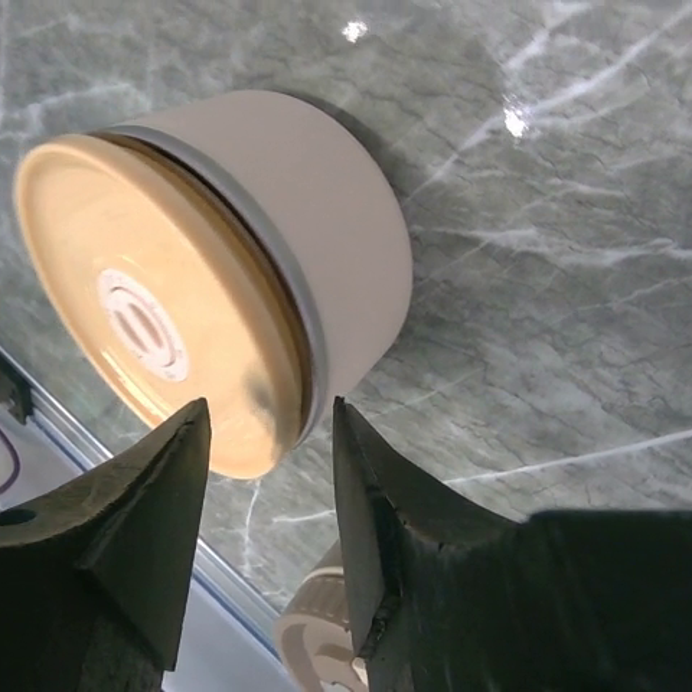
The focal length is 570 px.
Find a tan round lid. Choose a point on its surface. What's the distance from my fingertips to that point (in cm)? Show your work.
Where the fingertips would meet: pixel (268, 413), depth ~ 14.9 cm
Tan round lid: pixel (157, 281), depth ~ 16.0 cm
Forward = object depth - fingertip depth = 16.0 - 14.9 = 1.1 cm
Right of the fingertips ~ -3.2 cm
Down from the fingertips ~ -3.6 cm
Total distance = sqrt(forward**2 + right**2 + down**2) = sqrt(1.1**2 + (-3.2)**2 + (-3.6)**2) = 4.9 cm
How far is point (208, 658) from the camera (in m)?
0.594
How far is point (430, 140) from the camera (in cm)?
16.7
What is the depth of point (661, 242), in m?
0.143
